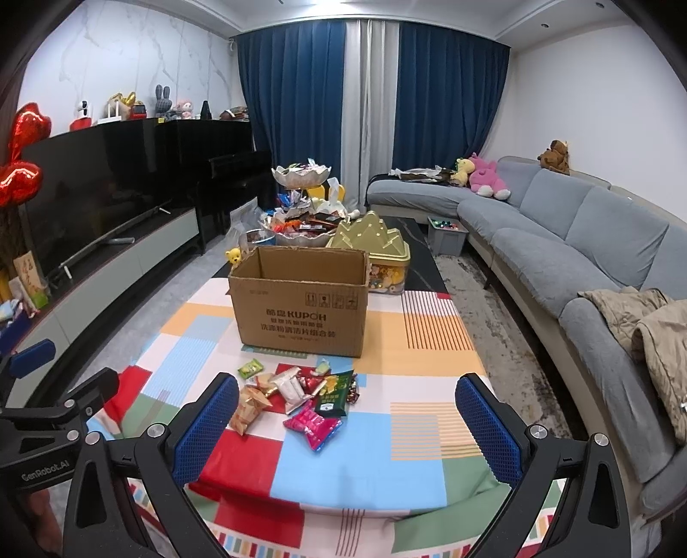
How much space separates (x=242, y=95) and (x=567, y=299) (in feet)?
11.19

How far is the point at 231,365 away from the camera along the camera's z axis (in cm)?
44.0

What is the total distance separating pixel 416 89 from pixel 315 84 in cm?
104.1

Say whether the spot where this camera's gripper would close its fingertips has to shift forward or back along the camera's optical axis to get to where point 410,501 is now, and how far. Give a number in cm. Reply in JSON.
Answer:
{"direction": "forward", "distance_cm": 12.0}

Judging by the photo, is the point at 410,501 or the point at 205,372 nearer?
the point at 410,501

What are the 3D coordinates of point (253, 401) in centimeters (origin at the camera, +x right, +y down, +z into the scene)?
(-13.2, 14.9, 33.5)

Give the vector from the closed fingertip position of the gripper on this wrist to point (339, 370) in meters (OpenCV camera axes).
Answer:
(-0.014, 0.092, 0.314)

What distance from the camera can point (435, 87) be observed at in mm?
2013

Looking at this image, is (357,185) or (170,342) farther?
(357,185)

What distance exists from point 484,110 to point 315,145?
1885 mm

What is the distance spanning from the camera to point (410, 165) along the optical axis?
252.4cm

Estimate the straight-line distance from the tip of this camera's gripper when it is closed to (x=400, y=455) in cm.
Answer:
26.4

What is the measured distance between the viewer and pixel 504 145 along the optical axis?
2.23m

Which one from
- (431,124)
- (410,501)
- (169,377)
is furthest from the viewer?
(431,124)

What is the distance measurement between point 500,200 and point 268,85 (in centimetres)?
265.0

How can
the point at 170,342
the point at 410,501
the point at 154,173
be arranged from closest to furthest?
the point at 410,501
the point at 170,342
the point at 154,173

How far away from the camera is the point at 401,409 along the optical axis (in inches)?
14.79

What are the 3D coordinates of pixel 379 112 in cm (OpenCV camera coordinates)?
(33.4, -190.0, 225.0)

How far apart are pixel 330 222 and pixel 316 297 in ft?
1.39

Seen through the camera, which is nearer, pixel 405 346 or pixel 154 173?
pixel 405 346

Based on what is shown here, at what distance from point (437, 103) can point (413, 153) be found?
2.151 ft

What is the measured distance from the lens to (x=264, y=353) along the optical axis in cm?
47.1

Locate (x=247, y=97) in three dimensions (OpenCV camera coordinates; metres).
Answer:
(-1.111, -2.208, 2.175)

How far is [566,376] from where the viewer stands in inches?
26.25

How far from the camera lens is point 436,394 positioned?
0.40 metres

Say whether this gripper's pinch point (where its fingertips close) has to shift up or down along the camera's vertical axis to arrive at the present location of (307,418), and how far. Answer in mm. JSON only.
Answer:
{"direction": "down", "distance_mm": 130}

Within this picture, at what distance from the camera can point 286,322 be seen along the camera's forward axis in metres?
0.43
